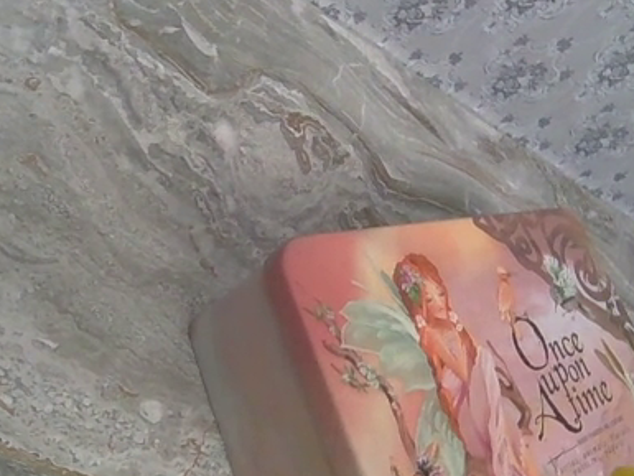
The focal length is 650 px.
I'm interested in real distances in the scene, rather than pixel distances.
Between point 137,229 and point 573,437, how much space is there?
0.761ft

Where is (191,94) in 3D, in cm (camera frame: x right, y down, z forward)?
(-7.4, -8.4, 38.0)

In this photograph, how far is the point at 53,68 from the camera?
32.7 cm

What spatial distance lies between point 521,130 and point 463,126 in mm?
96

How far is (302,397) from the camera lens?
9.69 inches

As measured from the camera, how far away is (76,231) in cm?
29.3

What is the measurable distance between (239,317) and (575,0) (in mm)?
403

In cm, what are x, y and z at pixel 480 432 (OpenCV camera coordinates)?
(6.7, 8.1, 27.1)

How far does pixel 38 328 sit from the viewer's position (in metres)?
0.263

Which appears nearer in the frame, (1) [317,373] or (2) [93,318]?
(1) [317,373]

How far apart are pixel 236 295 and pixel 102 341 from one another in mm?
63

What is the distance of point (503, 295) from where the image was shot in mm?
326

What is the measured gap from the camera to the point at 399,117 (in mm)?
503

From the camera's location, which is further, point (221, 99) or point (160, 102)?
point (221, 99)

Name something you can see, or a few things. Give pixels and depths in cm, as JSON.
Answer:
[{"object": "pink illustrated rectangular box", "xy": [458, 425], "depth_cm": 26.4}]

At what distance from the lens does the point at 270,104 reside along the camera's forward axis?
419mm

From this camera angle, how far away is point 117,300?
29.1 centimetres
